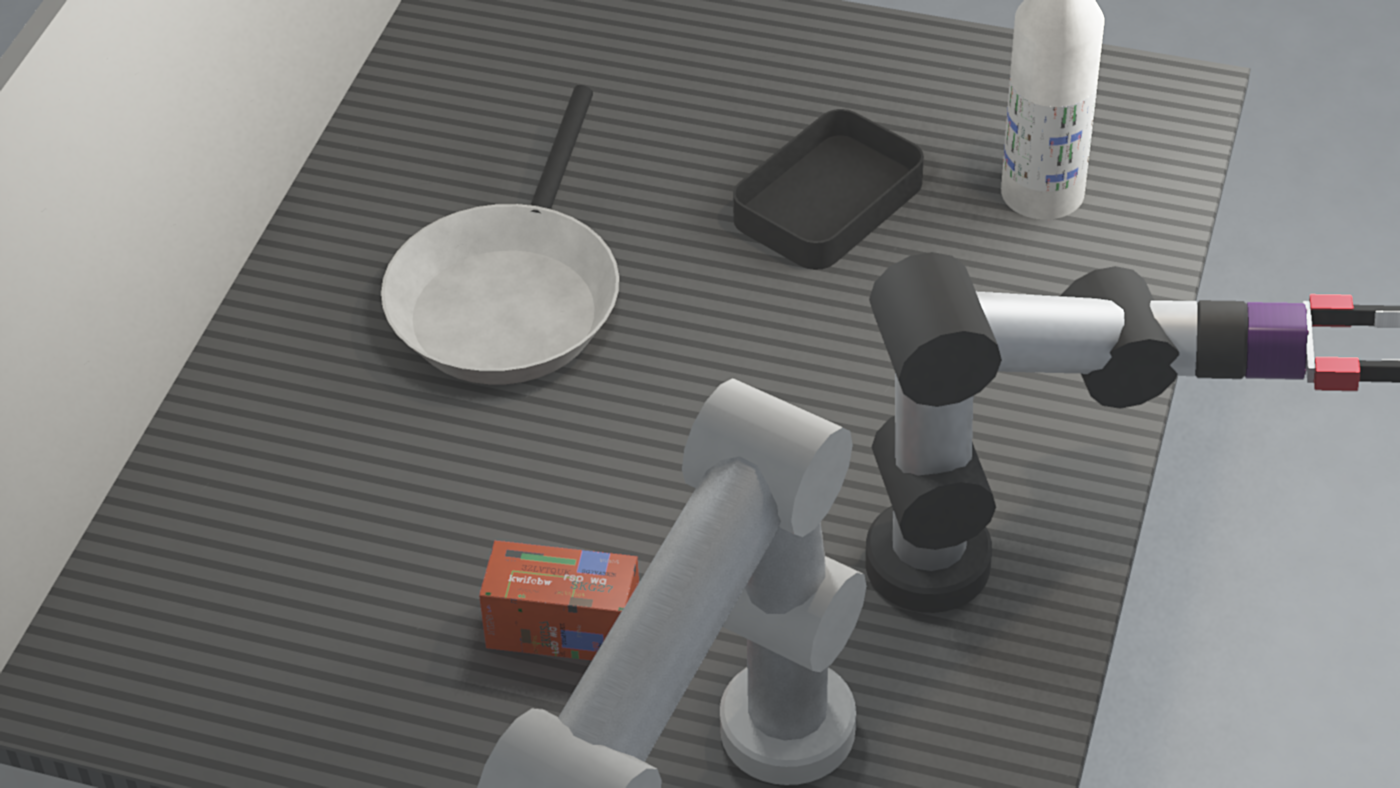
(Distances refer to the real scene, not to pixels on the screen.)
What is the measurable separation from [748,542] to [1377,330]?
6.346 ft

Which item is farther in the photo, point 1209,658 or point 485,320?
point 1209,658

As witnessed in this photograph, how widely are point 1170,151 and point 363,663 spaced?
1057mm

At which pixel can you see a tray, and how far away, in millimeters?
[828,188], 2796 millimeters

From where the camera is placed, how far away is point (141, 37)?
240.8cm

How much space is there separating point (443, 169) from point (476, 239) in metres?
0.139

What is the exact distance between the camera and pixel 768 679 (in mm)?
2212

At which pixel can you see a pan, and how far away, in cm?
(505, 281), 271.0 cm

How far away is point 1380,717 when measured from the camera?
3196 mm

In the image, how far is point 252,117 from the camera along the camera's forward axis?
8.824ft

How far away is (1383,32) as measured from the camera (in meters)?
4.086

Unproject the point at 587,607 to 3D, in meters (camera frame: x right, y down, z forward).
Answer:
(-0.100, 0.189, 2.320)

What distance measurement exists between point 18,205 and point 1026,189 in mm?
1049

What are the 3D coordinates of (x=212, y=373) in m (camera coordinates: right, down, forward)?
(-0.490, -0.021, 2.635)

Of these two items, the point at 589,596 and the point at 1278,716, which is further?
the point at 1278,716

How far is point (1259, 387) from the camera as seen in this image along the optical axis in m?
3.576

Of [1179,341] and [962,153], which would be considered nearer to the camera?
[1179,341]

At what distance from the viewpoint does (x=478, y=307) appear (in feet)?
8.808

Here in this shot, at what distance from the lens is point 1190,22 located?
4114mm
